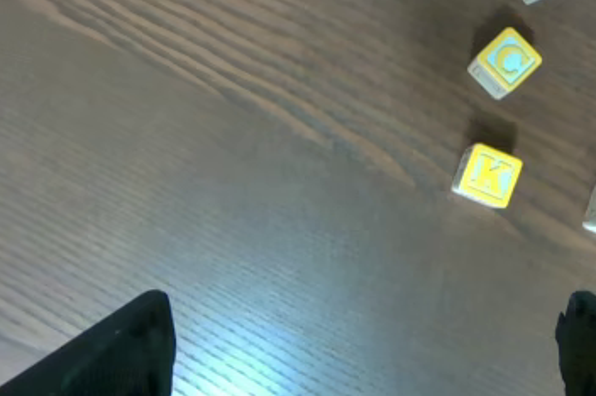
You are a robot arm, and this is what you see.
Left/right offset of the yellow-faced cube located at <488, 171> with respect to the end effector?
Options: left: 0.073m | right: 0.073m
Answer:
right: 0.073m
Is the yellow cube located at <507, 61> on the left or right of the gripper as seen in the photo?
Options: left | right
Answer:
right
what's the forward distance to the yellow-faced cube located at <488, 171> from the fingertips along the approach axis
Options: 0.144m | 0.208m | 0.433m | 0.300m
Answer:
0.208m
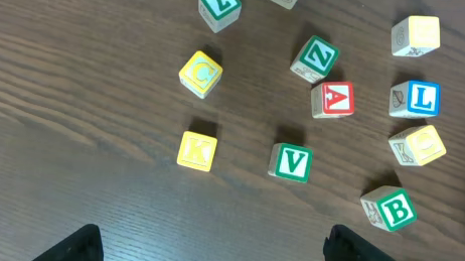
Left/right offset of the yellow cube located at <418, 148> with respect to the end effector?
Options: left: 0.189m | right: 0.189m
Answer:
right: 0.189m
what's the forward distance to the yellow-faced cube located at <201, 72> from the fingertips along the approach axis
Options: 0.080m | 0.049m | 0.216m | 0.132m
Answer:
0.216m
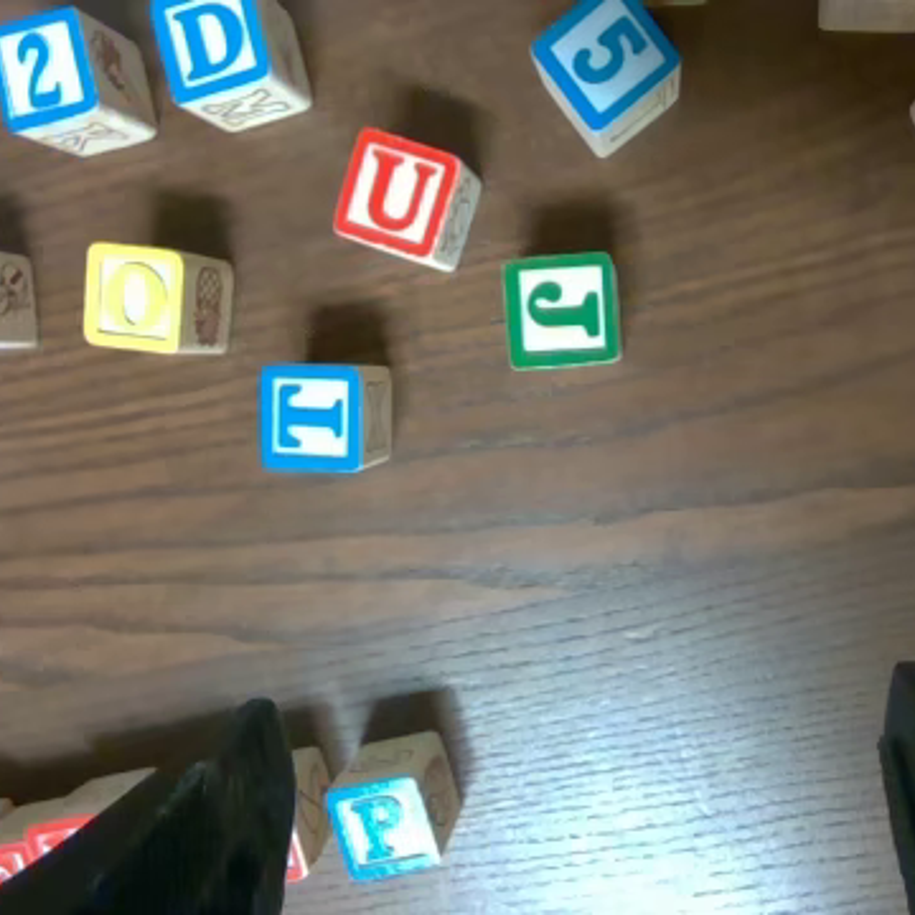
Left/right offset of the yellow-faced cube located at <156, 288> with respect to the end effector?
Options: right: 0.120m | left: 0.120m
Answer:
left: 0.120m
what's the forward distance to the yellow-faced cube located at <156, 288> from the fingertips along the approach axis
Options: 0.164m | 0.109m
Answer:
0.164m
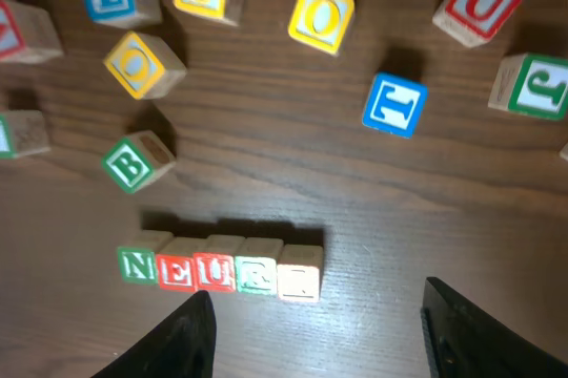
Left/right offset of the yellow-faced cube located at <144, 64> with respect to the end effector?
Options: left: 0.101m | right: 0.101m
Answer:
left: 0.101m
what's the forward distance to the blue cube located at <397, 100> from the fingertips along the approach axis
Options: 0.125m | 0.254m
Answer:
0.125m
